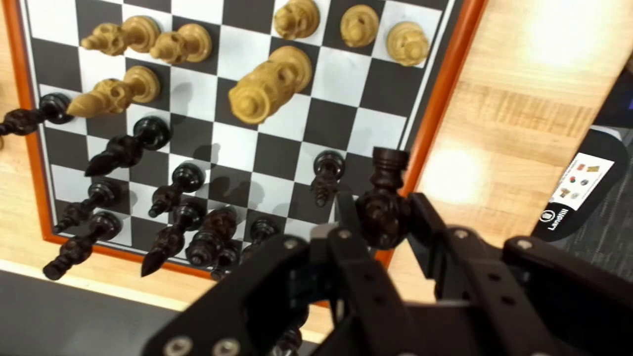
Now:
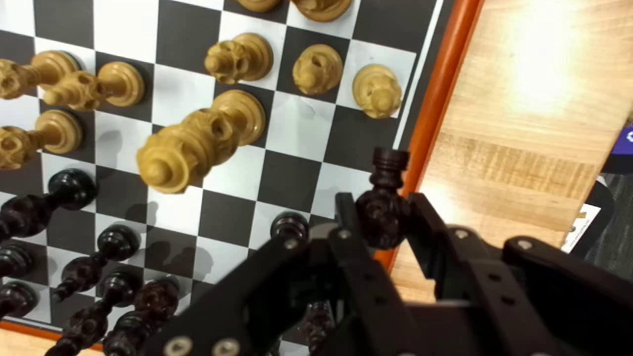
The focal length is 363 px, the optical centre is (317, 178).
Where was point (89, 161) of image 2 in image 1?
[165, 110]
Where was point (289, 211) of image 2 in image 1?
[329, 150]
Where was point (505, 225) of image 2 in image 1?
[511, 161]
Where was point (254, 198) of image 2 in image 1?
[300, 139]
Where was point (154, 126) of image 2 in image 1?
[219, 79]
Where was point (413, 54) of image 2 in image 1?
[439, 12]
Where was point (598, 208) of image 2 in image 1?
[610, 162]
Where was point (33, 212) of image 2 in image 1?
[132, 148]
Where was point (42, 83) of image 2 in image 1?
[133, 43]
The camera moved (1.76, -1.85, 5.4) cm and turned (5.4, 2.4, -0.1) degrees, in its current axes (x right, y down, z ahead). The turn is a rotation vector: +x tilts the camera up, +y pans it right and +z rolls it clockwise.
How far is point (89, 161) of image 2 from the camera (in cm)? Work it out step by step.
Match in image 1: (165, 110)
Lens distortion: small
Without the rotation = (165, 110) rotated by (-5.4, -2.4, 0.1) degrees = (149, 144)
Parallax in x = 149 − 89 = 60 px
Pixels from centre = 149 − 317 = -168 px
Depth = (focal length × move right − pixels from centre × move ahead) ÷ parallax = (363 × 1.76 − (-168) × 5.4) ÷ 60 = (638.88 − (-907.2)) ÷ 60 = 1546.08 ÷ 60 = 25.8 cm
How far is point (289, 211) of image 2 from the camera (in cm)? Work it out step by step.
Match in image 1: (329, 150)
Lens distortion: small
Without the rotation = (329, 150) rotated by (-5.4, -2.4, 0.1) degrees = (314, 184)
Parallax in y = 184 − 211 = -27 px
Pixels from centre = 184 − 178 = 6 px
Depth = (focal length × move down − pixels from centre × move ahead) ÷ parallax = (363 × (-1.85) − 6 × 5.4) ÷ (-27) = (-671.55 − 32.4) ÷ (-27) = -703.95 ÷ (-27) = 26.1 cm
